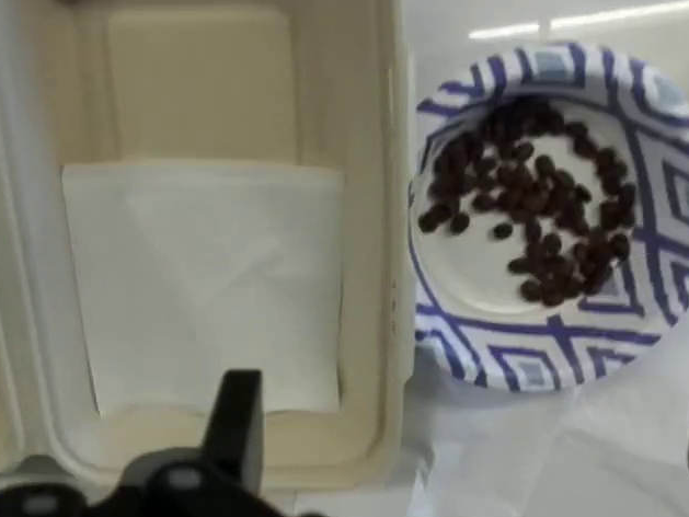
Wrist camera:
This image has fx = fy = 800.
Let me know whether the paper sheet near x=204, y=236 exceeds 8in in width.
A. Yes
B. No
B. No
